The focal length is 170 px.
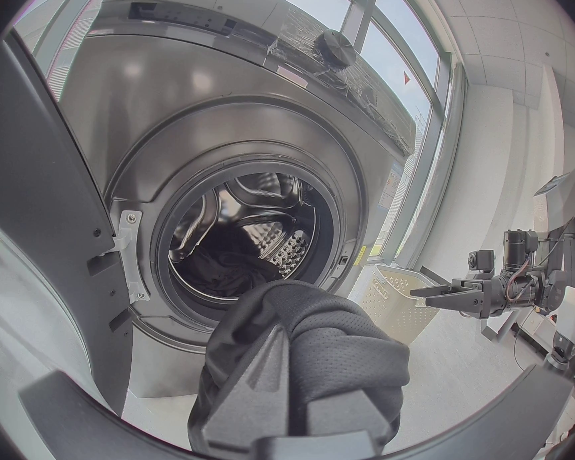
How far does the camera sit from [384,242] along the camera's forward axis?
1.845 m

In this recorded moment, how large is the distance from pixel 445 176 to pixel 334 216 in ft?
7.363

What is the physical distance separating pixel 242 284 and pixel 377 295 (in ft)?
1.800

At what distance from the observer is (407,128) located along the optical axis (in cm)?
29.0

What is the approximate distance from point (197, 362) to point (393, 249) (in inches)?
81.10

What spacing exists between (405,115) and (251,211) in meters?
0.477

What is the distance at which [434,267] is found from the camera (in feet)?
5.659

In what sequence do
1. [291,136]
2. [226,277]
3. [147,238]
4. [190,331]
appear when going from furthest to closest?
[226,277]
[190,331]
[291,136]
[147,238]

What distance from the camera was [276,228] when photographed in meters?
0.621

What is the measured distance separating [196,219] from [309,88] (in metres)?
0.416

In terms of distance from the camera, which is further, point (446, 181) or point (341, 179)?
point (446, 181)

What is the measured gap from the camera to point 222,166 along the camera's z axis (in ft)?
0.591

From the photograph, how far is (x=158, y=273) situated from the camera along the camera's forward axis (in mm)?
189

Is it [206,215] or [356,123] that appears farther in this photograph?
[206,215]

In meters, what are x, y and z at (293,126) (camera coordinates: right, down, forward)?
(0.007, -0.129, 0.197)

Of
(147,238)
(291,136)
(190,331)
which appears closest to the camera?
(147,238)

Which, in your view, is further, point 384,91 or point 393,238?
point 393,238

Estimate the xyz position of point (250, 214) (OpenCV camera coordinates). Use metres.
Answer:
(-0.115, -0.047, 0.533)

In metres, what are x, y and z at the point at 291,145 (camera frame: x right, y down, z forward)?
(0.004, -0.108, 0.209)

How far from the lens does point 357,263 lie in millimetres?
400

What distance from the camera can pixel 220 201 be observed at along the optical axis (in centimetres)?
46.2

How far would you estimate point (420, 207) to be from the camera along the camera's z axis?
1.666 metres

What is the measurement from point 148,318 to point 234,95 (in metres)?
0.321
